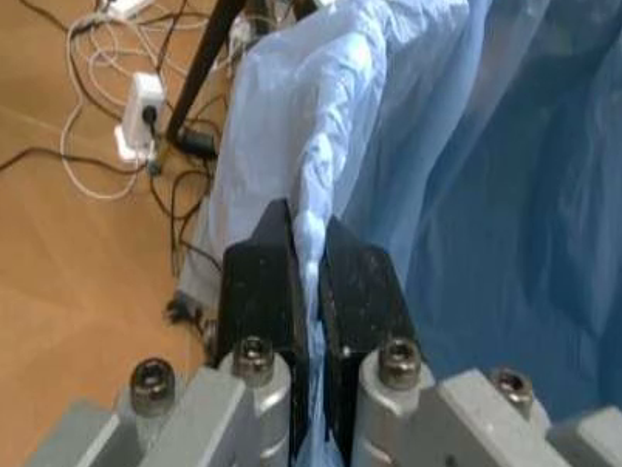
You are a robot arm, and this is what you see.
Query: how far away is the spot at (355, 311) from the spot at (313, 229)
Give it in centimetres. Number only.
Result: 1.6
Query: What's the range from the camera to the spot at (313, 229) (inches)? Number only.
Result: 4.0
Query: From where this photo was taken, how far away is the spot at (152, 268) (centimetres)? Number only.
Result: 109.7
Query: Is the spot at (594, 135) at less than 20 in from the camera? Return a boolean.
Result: True
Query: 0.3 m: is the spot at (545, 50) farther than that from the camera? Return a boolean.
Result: False
